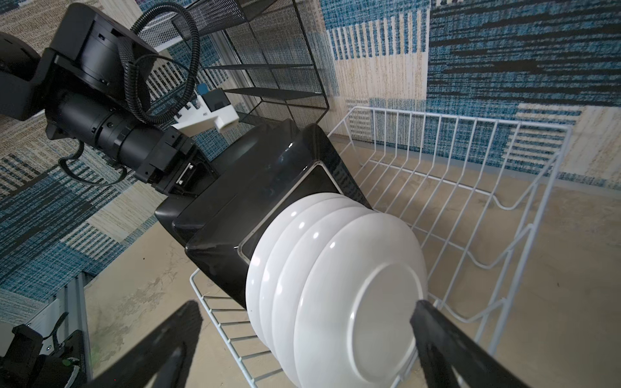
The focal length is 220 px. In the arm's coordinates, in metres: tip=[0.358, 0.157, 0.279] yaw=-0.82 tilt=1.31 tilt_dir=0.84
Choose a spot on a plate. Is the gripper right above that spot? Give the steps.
Plate: pixel (365, 285)
Spot straight below the gripper: (357, 377)
Error right in the picture ≈ 0.023 m
Error up in the picture ≈ 0.057 m
Picture right, in the arm's axes = (cos(yaw), sin(yaw)) = (cos(-0.82), sin(-0.82)) = (0.682, -0.731)
Picture up, in the arm's axes = (-sin(yaw), cos(yaw)) = (0.731, 0.682)
Move = error right × picture right + error up × picture up = 0.023 × (0.682, -0.731) + 0.057 × (0.731, 0.682) = (0.057, 0.022) m
Goal = tip + move = (0.358, 0.157) + (0.057, 0.022) = (0.415, 0.179) m
Distance to move = √(0.057² + 0.022²) = 0.061 m
Lined up (within 0.02 m)? 0.061 ≥ 0.02, so no
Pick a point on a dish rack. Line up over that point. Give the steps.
Dish rack: pixel (415, 175)
Spot straight below the gripper: (357, 377)
Error right in the picture ≈ 0.160 m
Error up in the picture ≈ 0.318 m
Picture right, in the arm's axes = (cos(yaw), sin(yaw)) = (cos(-0.82), sin(-0.82)) = (0.682, -0.731)
Picture up, in the arm's axes = (-sin(yaw), cos(yaw)) = (0.731, 0.682)
Move = error right × picture right + error up × picture up = 0.160 × (0.682, -0.731) + 0.318 × (0.731, 0.682) = (0.342, 0.100) m
Goal = tip + move = (0.358, 0.157) + (0.342, 0.100) = (0.700, 0.257) m
Distance to move = √(0.342² + 0.100²) = 0.356 m
Lined up already (within 0.02 m)? 0.356 ≥ 0.02, so no
